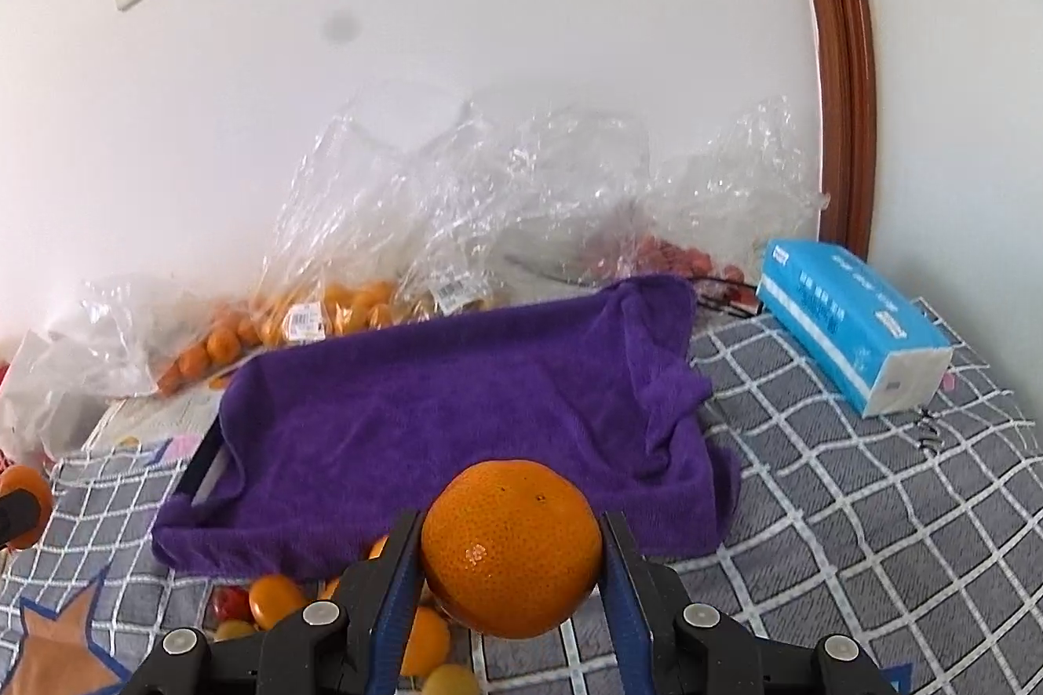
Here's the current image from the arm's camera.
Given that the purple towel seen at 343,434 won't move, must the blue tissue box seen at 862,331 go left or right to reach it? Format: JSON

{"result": "left"}

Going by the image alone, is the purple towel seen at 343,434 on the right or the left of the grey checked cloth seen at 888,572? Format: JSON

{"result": "left"}

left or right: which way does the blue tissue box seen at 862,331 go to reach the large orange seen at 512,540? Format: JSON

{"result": "left"}

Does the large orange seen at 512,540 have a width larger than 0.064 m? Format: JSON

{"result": false}

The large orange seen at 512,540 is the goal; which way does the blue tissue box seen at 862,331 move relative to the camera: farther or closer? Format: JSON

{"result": "closer"}

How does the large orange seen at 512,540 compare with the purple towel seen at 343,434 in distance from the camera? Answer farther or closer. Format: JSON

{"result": "closer"}

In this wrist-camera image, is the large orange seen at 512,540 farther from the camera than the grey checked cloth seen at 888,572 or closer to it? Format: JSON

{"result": "closer"}

